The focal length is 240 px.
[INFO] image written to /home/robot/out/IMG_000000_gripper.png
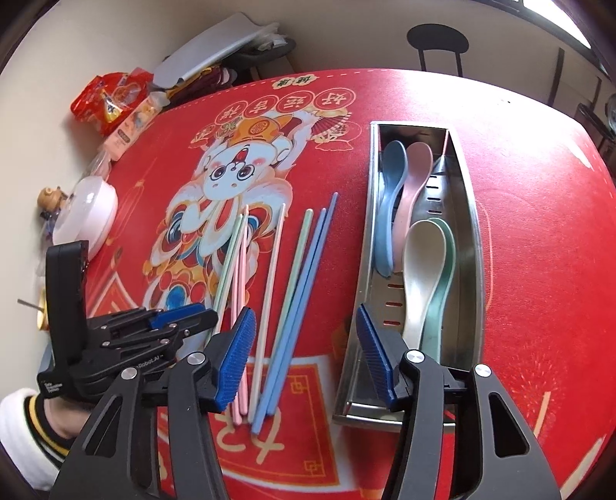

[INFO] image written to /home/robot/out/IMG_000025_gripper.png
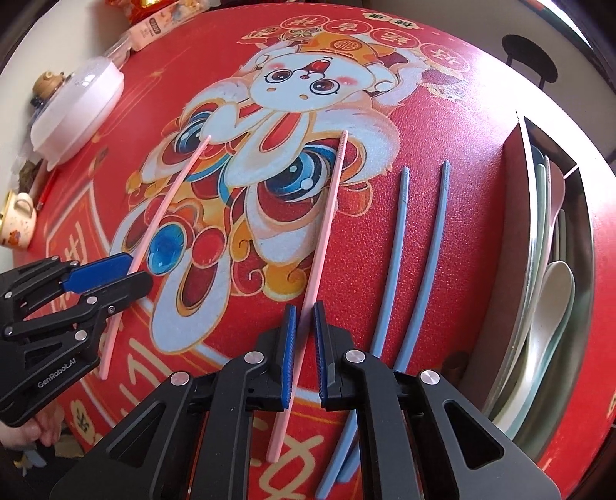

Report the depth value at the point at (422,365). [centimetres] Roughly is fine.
11

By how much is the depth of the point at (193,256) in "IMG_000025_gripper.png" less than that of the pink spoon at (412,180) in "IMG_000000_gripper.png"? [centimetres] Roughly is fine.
7

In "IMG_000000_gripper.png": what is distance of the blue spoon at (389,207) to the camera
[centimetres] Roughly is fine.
20

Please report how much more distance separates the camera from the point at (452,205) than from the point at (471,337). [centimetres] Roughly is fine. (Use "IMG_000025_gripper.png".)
2

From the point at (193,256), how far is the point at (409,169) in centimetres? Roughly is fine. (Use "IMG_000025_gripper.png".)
16

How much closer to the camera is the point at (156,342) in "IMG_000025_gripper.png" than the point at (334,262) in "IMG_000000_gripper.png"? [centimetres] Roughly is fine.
9

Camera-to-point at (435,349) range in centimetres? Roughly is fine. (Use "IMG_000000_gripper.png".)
14

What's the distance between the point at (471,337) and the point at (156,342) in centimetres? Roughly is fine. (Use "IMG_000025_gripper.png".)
21

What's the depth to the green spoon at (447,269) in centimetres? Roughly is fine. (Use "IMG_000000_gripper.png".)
17

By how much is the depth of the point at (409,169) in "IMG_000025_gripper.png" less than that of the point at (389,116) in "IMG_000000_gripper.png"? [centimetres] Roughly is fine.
14

